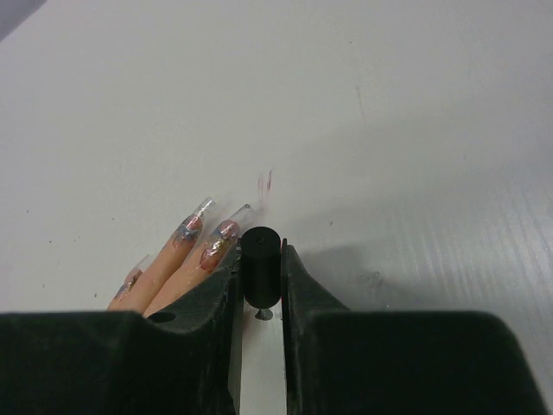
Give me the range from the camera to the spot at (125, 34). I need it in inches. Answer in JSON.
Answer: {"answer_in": 12.1}
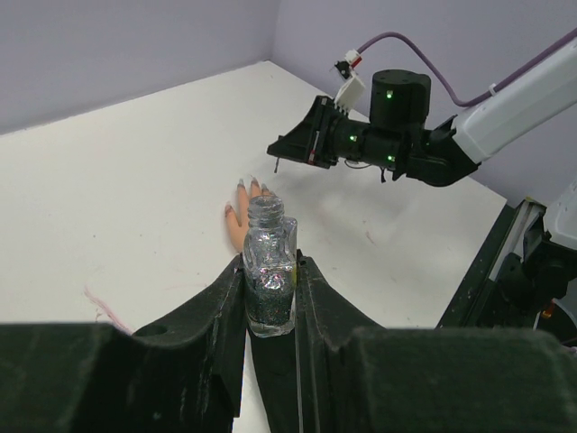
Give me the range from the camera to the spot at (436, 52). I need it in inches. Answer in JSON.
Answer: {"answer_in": 28.8}
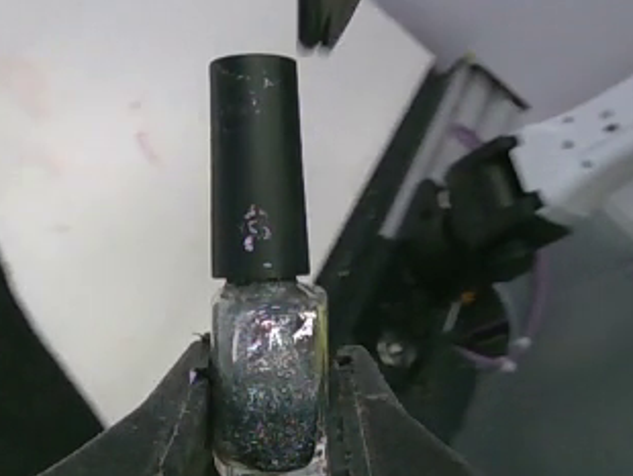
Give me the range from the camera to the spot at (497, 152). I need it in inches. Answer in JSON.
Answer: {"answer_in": 21.8}
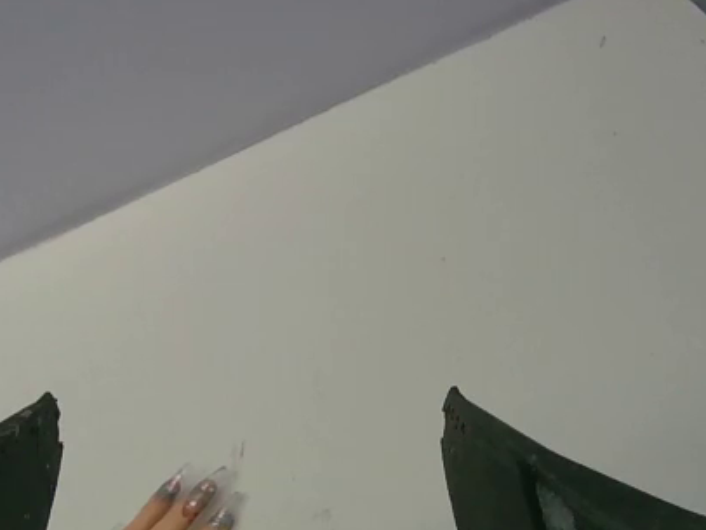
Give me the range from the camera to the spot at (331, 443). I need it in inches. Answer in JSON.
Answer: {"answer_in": 16.0}
